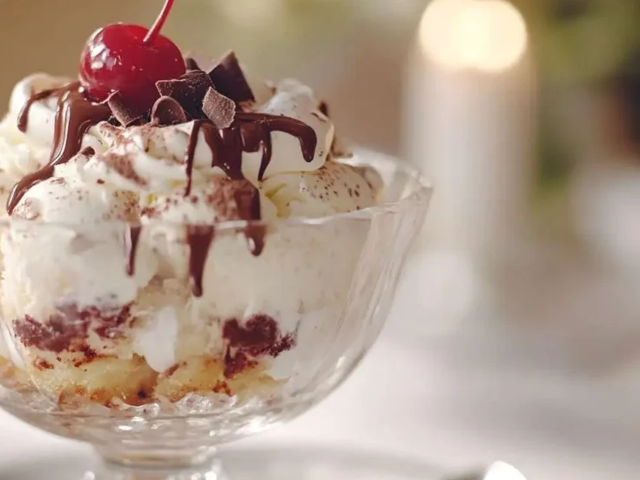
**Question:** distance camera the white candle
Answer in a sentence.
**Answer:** The white candle sits about 24.4 inches away.

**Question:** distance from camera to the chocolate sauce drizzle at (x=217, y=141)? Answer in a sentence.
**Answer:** Its depth is about 10.6 inches.

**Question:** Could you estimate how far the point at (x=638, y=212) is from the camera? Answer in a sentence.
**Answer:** It's 24.7 inches away.

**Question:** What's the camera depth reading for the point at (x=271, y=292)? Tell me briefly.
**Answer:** Around 10.4 inches.

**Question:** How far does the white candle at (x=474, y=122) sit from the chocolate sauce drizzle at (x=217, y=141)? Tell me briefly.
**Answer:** About 14.6 inches, straight-line.

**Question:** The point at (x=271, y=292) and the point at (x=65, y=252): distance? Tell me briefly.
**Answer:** Around 1.4 inches, point to point.

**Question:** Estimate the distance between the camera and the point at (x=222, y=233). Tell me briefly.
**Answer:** About 10.1 inches.

